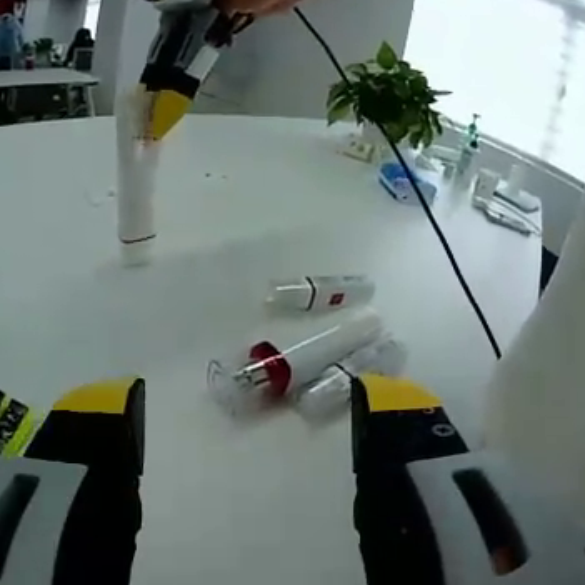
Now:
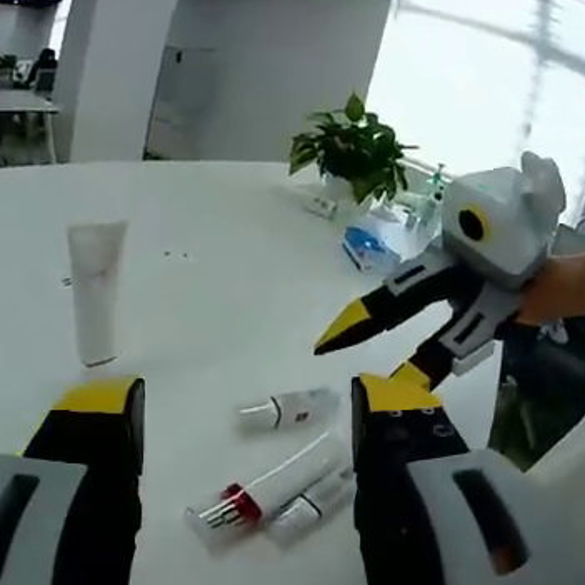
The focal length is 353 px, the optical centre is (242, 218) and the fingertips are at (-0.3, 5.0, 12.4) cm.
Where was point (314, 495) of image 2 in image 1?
[349, 365]
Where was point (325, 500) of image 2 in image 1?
[361, 370]
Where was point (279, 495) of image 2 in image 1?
[312, 361]
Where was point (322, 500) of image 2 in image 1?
[358, 370]
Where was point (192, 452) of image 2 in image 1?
[220, 325]
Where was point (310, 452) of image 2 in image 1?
[346, 327]
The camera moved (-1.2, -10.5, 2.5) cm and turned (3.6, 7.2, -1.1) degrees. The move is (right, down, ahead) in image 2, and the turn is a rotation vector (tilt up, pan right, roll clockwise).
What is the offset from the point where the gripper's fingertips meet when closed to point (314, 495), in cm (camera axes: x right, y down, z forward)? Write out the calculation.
In image 1: (349, 365)
Lens distortion: too large to triangulate
Depth by eye: about 23.0 cm
Right of the camera: about 6.2 cm
Down from the camera: about 23.9 cm
From the fingertips = (right, down, depth) - fingertips = (6.2, 23.9, 23.0) - (-0.3, 5.0, 12.4) = (6.5, 18.9, 10.6) cm
Between the fingers? no
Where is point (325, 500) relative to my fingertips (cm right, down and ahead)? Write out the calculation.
In image 1: (361, 370)
Lens distortion: too large to triangulate
Depth by eye: about 22.4 cm
Right of the camera: about 7.2 cm
Down from the camera: about 24.2 cm
From the fingertips = (right, down, depth) - fingertips = (7.2, 24.2, 22.4) - (-0.3, 5.0, 12.4) = (7.5, 19.2, 10.0) cm
Between the fingers? no
